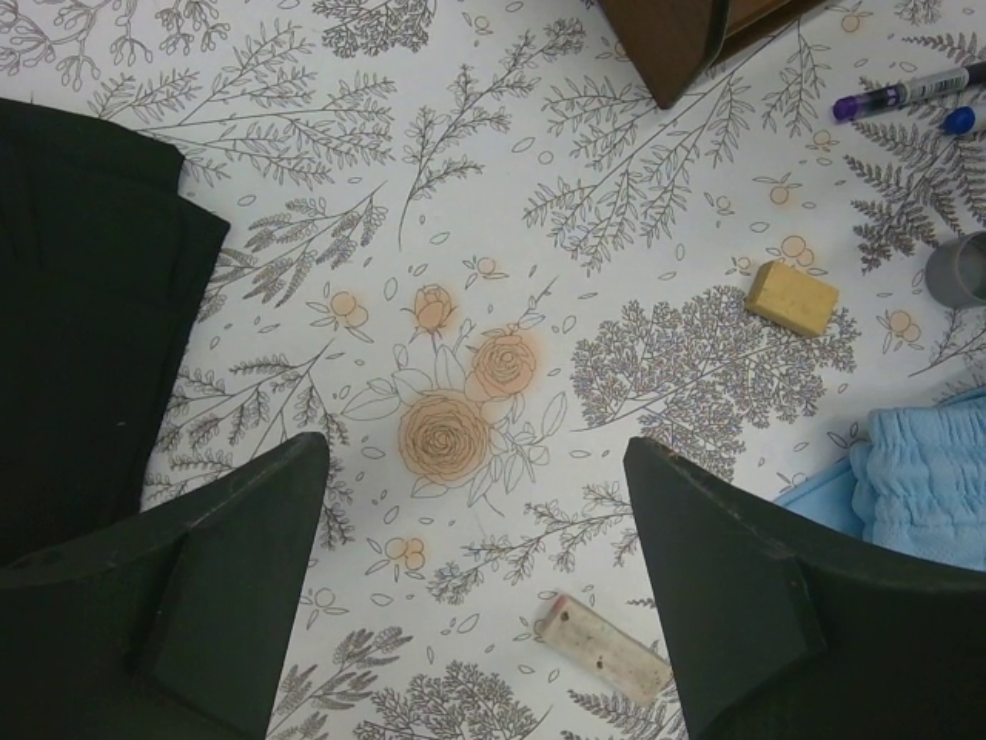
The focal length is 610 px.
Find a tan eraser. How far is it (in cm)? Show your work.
Location: (786, 296)
Opposite edges: (755, 281), (829, 316)
Span in the image = √((829 − 755)² + (316 − 281)²) = 82 px
Physical span ≈ 3.4 cm
Depth = focal length × physical span / span in the image = 610 × 3.4 / 82 = 25.3 cm
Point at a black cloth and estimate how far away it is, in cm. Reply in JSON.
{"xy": [108, 258], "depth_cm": 24.5}
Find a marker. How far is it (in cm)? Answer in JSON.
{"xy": [952, 80], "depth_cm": 26.8}
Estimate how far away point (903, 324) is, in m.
0.27
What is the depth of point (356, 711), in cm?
25.6
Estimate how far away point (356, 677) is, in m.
0.26
